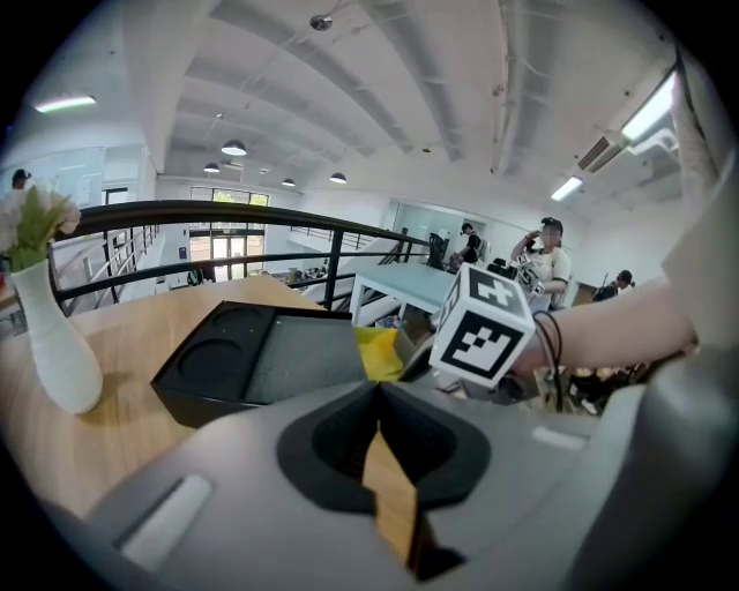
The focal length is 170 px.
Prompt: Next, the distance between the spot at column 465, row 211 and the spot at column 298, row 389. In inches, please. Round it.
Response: Around 215 in.

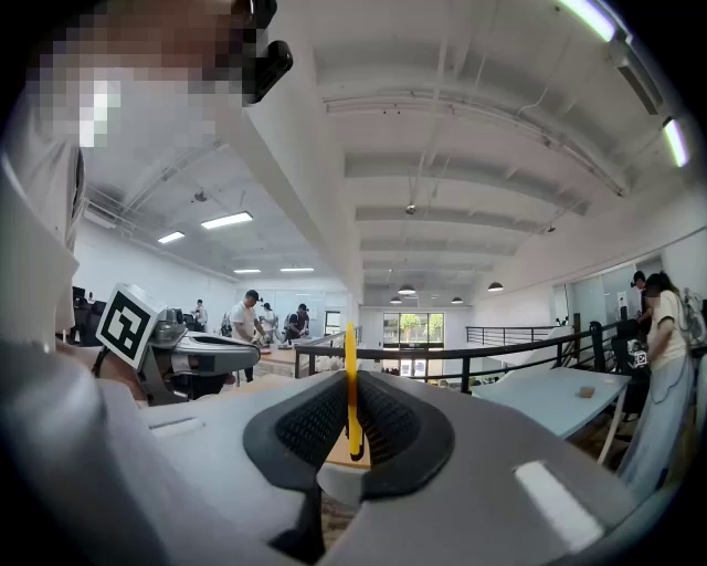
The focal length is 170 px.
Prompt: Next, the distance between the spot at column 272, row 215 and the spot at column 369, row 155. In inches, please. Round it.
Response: Around 107 in.

